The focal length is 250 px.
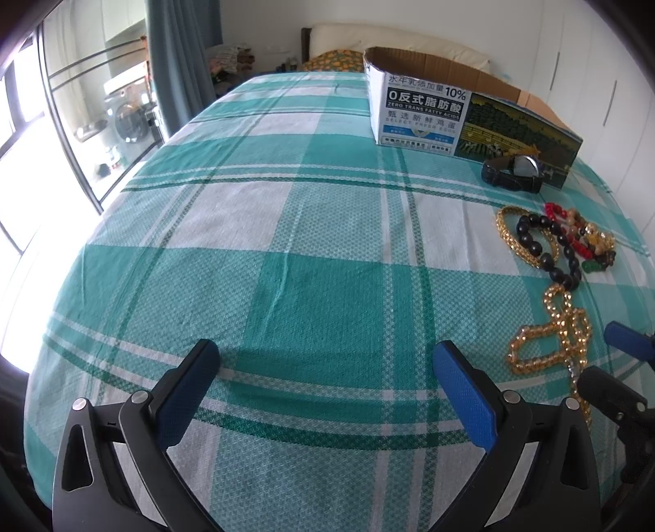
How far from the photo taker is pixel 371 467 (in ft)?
0.264

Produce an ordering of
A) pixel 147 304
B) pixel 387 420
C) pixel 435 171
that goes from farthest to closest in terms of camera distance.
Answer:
pixel 435 171 → pixel 147 304 → pixel 387 420

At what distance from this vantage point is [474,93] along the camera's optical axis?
0.164 m

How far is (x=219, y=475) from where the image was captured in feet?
0.246

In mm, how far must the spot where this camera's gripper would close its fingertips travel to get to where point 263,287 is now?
42

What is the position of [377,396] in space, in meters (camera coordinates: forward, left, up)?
(0.099, -0.023, -0.055)

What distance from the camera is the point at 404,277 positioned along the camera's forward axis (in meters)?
0.137

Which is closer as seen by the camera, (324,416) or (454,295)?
(324,416)

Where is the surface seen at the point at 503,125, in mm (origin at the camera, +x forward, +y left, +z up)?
(181, -185, 151)

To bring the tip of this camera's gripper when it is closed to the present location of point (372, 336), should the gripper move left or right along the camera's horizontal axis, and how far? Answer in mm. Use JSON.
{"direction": "right", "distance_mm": 23}

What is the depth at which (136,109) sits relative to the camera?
1236 millimetres

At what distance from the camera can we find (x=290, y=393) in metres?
0.100

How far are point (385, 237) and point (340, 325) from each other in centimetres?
6.7

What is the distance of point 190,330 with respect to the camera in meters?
0.116

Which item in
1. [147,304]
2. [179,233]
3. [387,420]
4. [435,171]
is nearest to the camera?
[387,420]

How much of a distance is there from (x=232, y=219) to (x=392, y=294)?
117 millimetres

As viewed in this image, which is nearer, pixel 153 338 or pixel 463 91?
pixel 153 338

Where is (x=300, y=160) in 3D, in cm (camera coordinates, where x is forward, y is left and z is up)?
(21.3, 2.2, 10.0)

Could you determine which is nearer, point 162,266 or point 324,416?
point 324,416

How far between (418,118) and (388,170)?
2.79 inches

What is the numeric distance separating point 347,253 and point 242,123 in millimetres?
258

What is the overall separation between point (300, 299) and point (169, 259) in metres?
0.094

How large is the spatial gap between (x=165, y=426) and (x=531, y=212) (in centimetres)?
30.0

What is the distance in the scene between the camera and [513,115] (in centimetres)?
16.7

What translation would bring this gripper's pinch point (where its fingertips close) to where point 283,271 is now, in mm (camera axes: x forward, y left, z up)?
(8, 23, 34)

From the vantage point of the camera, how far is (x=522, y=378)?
0.318ft

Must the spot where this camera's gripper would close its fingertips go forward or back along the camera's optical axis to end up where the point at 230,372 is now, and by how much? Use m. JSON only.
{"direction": "back", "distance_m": 0.026}
